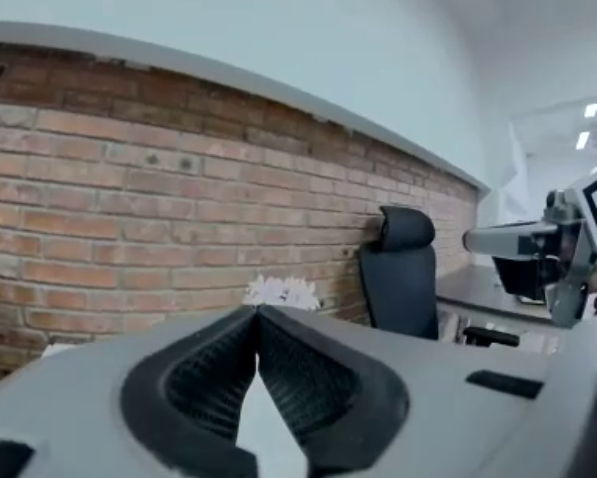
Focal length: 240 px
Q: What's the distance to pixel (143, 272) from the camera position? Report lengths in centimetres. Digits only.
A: 50.9
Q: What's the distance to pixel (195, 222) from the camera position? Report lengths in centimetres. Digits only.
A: 57.3
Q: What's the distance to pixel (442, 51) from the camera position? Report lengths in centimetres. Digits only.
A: 124.8
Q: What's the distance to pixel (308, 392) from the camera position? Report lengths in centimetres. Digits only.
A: 8.7
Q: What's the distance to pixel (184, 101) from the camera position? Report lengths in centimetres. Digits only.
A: 50.4
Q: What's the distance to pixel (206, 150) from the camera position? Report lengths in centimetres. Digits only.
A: 56.4
